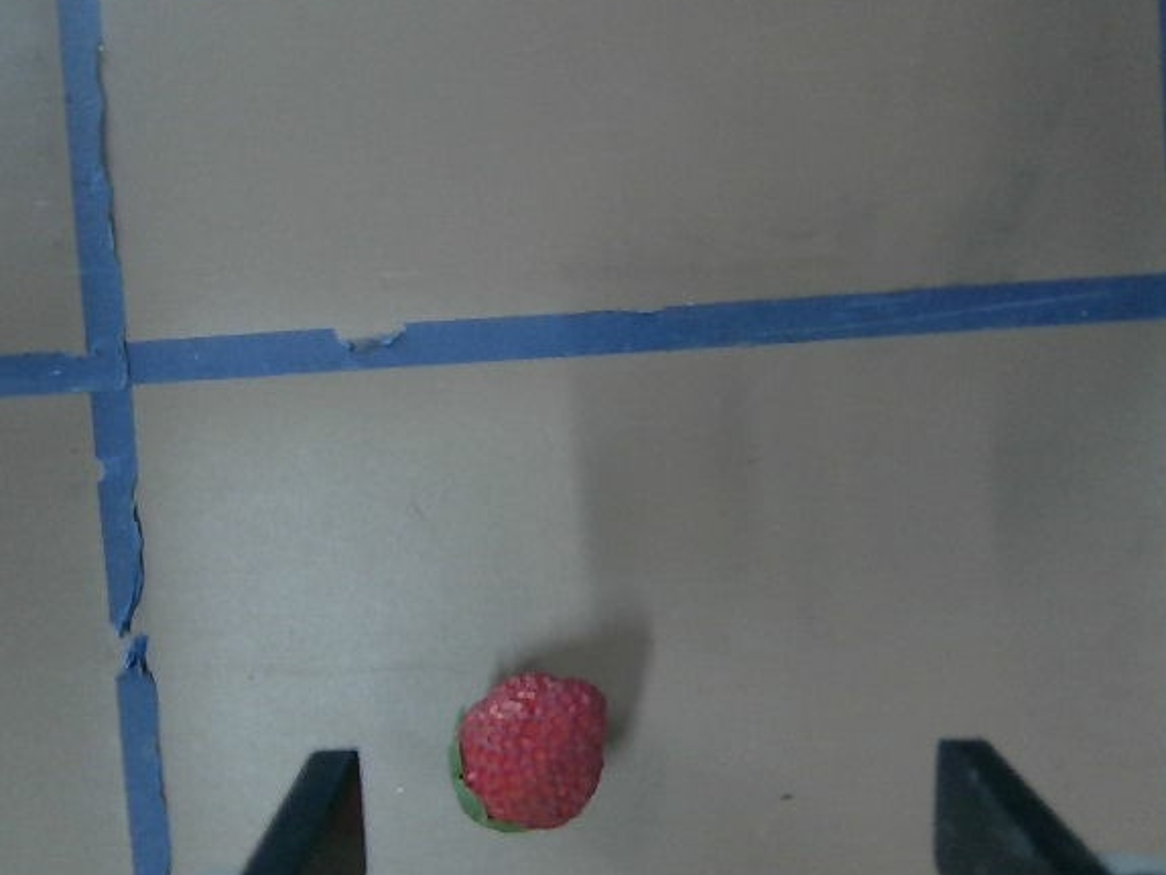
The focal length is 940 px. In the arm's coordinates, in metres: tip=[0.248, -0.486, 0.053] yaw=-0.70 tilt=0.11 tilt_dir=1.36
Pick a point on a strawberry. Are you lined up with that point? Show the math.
Strawberry: at (531, 744)
Spot straight below the gripper: (641, 676)
Gap right in the picture: about -0.023 m
Gap up in the picture: about -0.006 m
Picture right, in the arm's axes = (cos(yaw), sin(yaw)) = (cos(-0.70), sin(-0.70)) = (0.765, -0.644)
Picture up, in the arm's axes = (-sin(yaw), cos(yaw)) = (0.644, 0.765)
Move = gap right * picture right + gap up * picture up = -0.023 * (0.765, -0.644) + (-0.006) * (0.644, 0.765) = (-0.021, 0.010) m
New position = tip + move = (0.248, -0.486) + (-0.021, 0.010) = (0.227, -0.476) m
Distance to move = sqrt((-0.021)^2 + 0.010^2) = 0.023 m
Lined up (within 0.02 m)? 0.023 >= 0.02, so no
